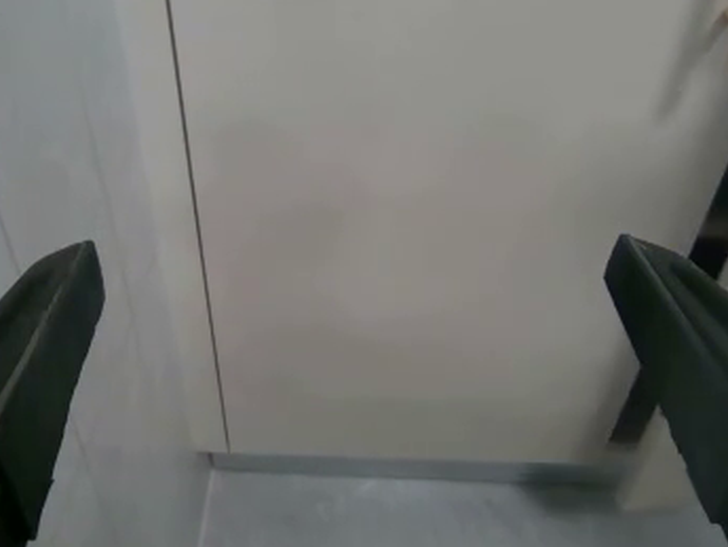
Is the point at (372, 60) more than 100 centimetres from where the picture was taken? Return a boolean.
False

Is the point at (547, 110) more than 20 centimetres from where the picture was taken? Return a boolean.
True

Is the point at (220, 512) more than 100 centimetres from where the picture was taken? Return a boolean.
False

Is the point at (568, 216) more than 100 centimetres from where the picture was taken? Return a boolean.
False

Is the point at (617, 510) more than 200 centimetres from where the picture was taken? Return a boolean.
False

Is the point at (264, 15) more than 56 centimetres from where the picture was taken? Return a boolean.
False

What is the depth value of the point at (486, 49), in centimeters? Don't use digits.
Forty-five centimetres.

